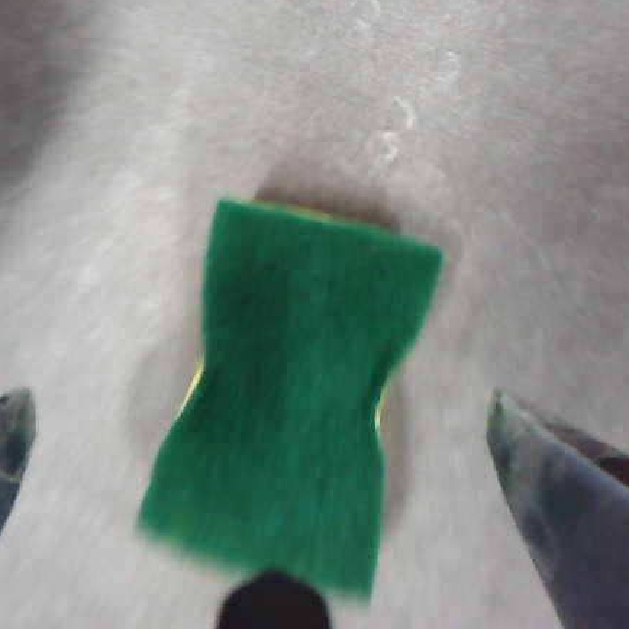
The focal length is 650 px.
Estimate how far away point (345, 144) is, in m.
0.221
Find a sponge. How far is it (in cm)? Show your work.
Pixel: (296, 397)
Opposite edges: (250, 573), (330, 219)
Size in the image = sqrt((330 - 250)**2 + (573 - 219)**2) = 363 px
True size ~ 10.0 cm
Depth = focal length * true size / size in the image = 650 * 10.0 / 363 = 17.9 cm
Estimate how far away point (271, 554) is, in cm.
17.8
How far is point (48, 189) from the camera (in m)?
0.222
